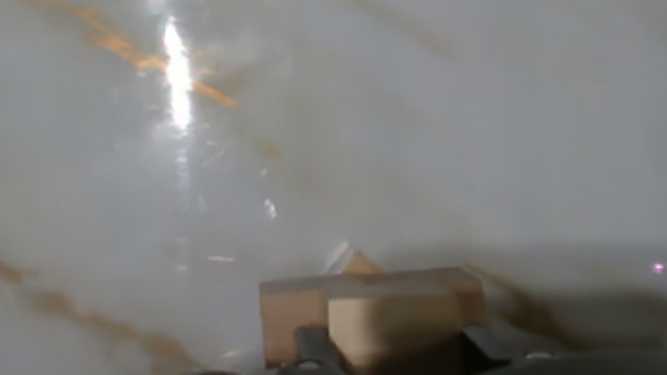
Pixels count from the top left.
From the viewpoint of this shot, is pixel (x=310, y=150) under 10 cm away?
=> nope
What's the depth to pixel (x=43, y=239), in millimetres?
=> 287 mm from the camera.
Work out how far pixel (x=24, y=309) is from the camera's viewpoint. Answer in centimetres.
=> The camera is 28.7 cm from pixel (x=24, y=309).
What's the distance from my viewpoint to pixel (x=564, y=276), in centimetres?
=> The depth is 29.8 cm.
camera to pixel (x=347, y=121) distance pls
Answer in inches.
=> Roughly 11.6 in from the viewpoint.
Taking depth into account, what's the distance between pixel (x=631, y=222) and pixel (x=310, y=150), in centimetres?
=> Around 10.6 cm, point to point.
